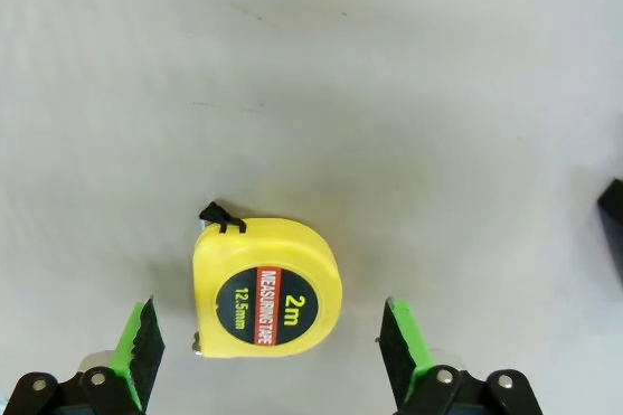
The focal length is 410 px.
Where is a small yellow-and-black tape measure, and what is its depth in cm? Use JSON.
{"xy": [266, 301], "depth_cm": 14.8}
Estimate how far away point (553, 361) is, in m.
0.190
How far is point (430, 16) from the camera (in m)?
0.130
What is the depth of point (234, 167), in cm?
15.3
